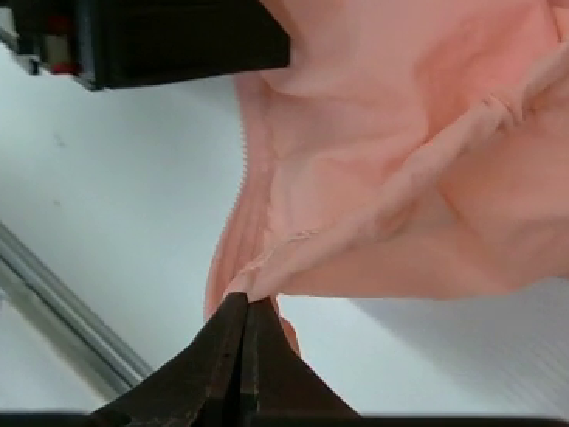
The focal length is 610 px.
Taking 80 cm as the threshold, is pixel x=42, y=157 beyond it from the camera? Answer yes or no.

no

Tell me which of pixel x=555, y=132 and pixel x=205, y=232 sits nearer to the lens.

Pixel x=555, y=132 is closest.

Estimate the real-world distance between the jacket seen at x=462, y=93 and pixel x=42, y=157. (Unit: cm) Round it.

Straight line: 27 cm.

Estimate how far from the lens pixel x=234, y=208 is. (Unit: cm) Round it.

Close to 31 cm.

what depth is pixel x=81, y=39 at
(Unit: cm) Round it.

It's roughly 19 cm from the lens.

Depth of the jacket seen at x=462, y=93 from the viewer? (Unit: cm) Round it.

Close to 23 cm.

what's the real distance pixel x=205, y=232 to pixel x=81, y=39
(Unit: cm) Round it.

Somewhere around 16 cm.

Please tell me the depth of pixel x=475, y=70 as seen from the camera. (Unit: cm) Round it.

22 cm, roughly.

